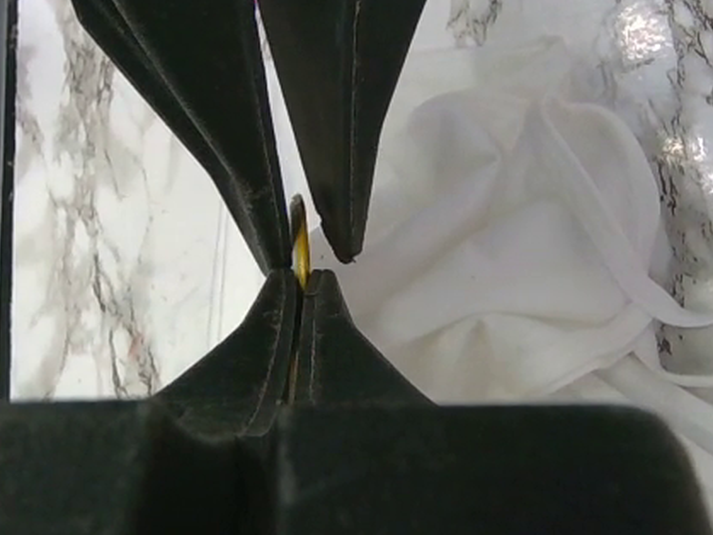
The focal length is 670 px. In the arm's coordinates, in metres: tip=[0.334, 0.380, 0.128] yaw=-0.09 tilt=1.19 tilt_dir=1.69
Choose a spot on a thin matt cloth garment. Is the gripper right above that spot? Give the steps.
Thin matt cloth garment: at (504, 287)
Going straight down, the gripper lands at: (388, 305)
Error right in the image: about 0.029 m
Error up in the image: about 0.006 m
Image right, in the arm's axes = (cos(yaw), sin(yaw)) = (cos(-0.09), sin(-0.09)) = (0.996, -0.090)
Image up, in the arm's axes = (-sin(yaw), cos(yaw)) = (0.090, 0.996)
Move = error right * image right + error up * image up = 0.029 * (0.996, -0.090) + 0.006 * (0.090, 0.996) = (0.029, 0.003) m
Target = tip + move = (0.334, 0.380) + (0.029, 0.003) = (0.363, 0.383) m
Length of the move = sqrt(0.029^2 + 0.003^2) = 0.029 m
Lined up (within 0.02 m)? 0.029 >= 0.02, so no
